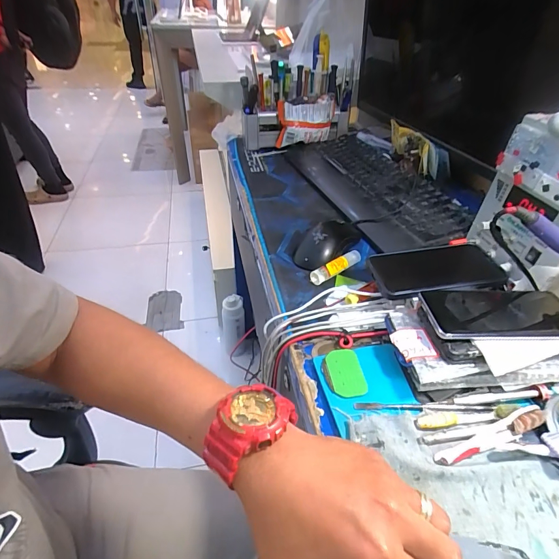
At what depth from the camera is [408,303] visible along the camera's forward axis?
0.445 meters

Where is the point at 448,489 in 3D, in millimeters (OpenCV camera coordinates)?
(140, 173, 298)

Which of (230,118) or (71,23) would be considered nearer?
(230,118)

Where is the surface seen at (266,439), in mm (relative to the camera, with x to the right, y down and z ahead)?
(-8, 104, 235)

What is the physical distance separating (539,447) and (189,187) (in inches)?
110.32

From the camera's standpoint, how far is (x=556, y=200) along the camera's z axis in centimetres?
40.4

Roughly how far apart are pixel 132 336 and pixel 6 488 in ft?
0.473

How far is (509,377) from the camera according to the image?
14.43 inches

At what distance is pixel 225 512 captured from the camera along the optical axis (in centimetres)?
46.3

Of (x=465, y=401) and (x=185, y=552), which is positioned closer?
(x=465, y=401)

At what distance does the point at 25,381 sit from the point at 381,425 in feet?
1.432

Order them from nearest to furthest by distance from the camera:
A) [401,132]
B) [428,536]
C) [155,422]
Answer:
[428,536]
[155,422]
[401,132]

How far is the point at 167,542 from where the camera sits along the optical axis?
434 millimetres

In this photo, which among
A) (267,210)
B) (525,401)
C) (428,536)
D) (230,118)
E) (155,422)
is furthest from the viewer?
(230,118)

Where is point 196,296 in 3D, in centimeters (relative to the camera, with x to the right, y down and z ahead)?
(-49.6, 10.0, 217.2)

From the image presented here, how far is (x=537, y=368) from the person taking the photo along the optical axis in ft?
1.177

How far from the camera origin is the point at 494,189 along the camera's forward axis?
1.641 feet

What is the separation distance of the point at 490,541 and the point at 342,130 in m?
0.889

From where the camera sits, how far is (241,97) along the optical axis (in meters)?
0.915

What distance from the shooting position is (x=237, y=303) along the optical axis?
1.306 meters

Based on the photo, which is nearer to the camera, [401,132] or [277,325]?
[277,325]

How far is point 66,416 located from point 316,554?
1.387 ft

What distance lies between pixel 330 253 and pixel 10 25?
2.334 meters
